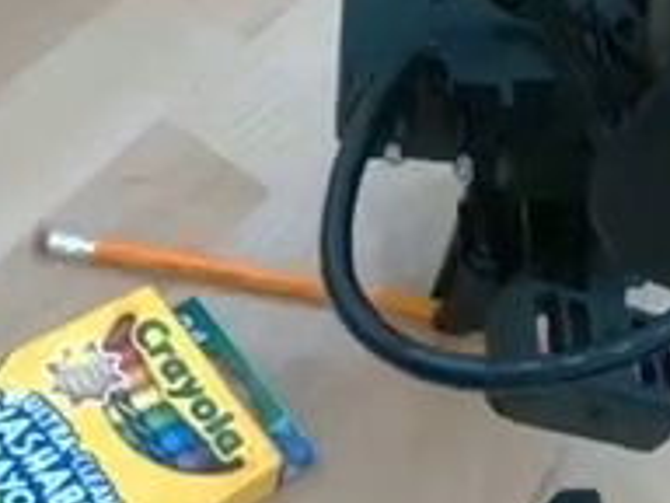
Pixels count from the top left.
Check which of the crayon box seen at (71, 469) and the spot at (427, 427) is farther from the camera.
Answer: Probably the spot at (427, 427).
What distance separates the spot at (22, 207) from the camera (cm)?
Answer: Depth: 40.7 cm.
